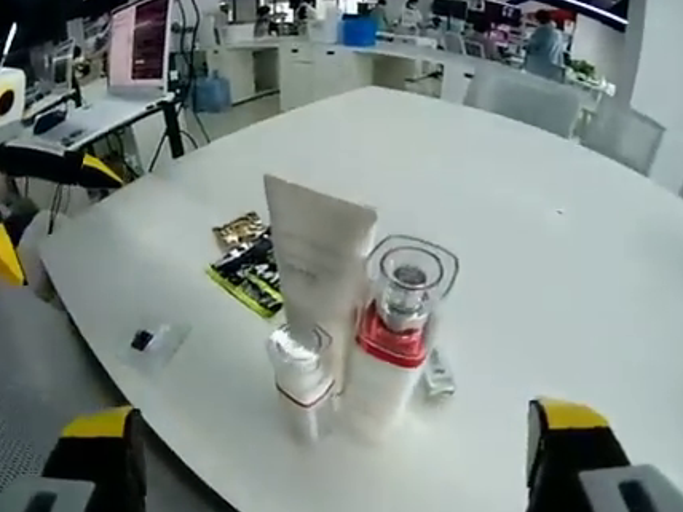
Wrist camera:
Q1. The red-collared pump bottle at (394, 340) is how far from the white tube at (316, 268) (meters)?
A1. 0.051m

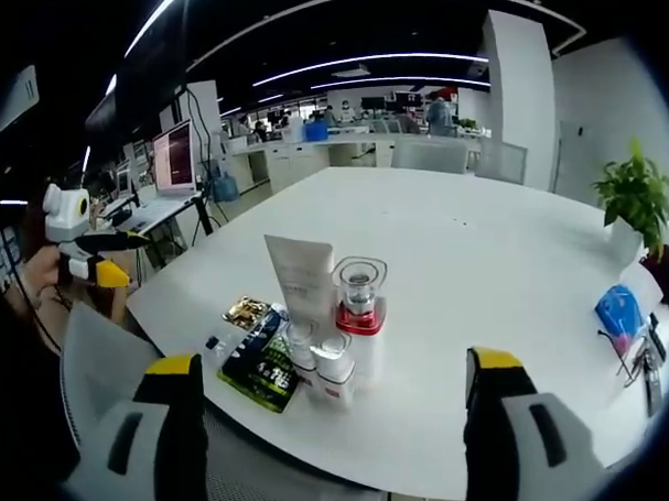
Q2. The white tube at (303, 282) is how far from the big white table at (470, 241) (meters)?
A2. 0.447m

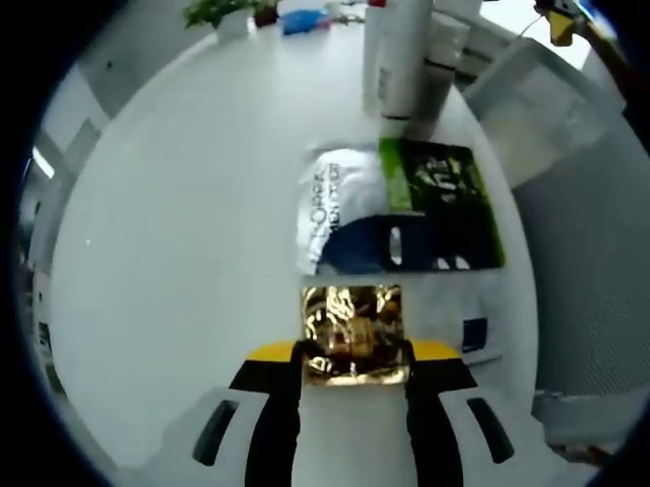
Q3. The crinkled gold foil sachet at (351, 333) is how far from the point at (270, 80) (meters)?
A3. 0.332m

